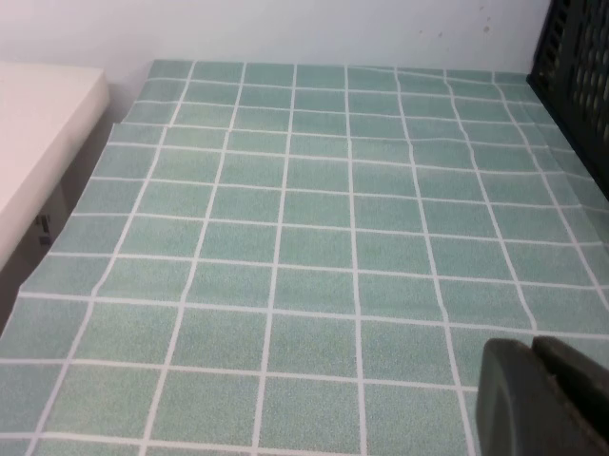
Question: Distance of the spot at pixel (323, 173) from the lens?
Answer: 43.4 centimeters.

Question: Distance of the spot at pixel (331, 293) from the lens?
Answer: 34.0 centimeters.

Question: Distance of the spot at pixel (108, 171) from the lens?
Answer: 42.3 centimeters.

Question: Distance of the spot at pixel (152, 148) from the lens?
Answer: 44.9 centimeters.

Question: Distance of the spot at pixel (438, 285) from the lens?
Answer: 35.0 centimeters.

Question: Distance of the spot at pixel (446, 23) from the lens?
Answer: 55.5 centimeters.

